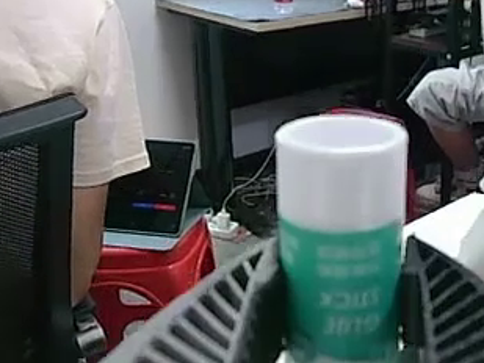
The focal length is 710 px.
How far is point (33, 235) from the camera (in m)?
0.59
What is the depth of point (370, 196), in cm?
10.5
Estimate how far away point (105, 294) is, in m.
1.21
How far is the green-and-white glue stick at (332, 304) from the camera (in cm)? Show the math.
Physical size: about 1.7 cm
Opposite edges: (287, 304), (397, 305)
Apparent size = sqrt((397 - 287)^2 + (305 - 304)^2) = 110 px
Distance from the camera = focal length * physical size / apparent size = 710 * 1.7 / 110 = 11.0 cm
